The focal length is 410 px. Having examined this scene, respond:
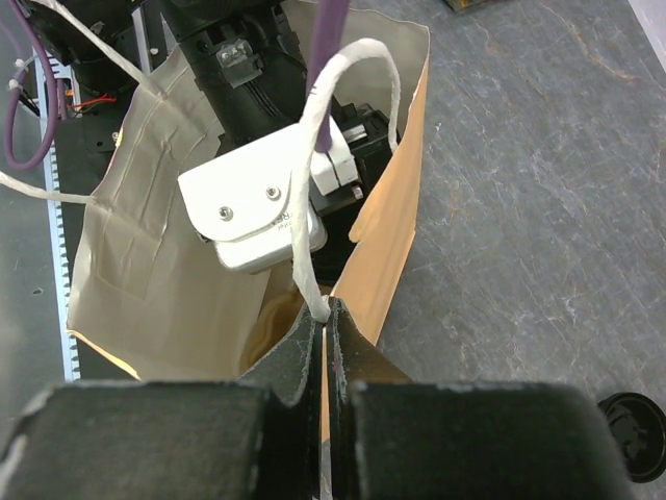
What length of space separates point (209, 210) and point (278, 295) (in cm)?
23.5

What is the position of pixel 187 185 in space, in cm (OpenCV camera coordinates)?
(-5.5, -2.5, 15.6)

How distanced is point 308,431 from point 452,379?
0.44m

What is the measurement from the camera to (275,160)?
0.507 feet

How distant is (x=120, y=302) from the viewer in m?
0.22

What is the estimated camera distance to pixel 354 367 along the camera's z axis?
3.32 inches

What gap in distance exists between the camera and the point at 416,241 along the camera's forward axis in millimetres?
484

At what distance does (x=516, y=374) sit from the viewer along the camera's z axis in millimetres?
457

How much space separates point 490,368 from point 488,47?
1.448 feet

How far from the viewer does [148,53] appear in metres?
0.51

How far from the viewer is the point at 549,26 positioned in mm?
601

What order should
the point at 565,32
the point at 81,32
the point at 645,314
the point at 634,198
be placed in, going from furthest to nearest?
the point at 565,32
the point at 634,198
the point at 645,314
the point at 81,32

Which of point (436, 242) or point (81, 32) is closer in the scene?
point (81, 32)

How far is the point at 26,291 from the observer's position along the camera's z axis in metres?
0.41

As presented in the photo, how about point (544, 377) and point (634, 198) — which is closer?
point (544, 377)

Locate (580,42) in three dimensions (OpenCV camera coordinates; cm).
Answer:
(37.2, -31.1, 60.0)

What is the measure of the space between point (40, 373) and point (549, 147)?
2.143 ft
